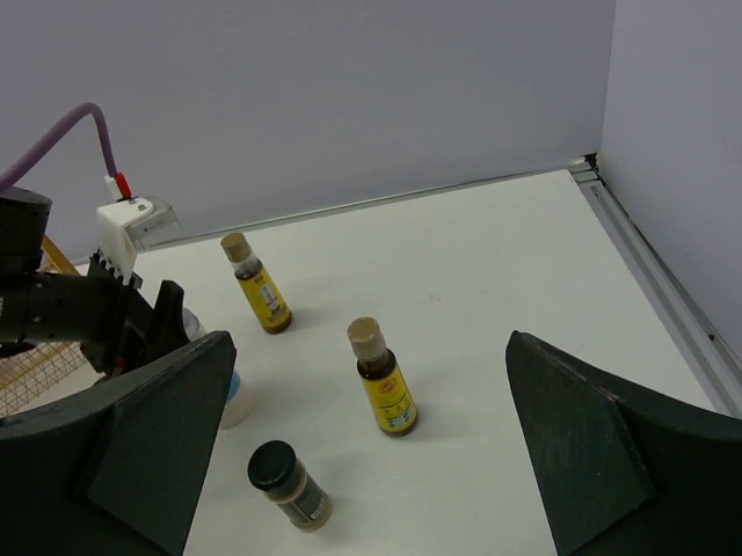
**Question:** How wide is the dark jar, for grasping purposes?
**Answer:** ~35 millimeters

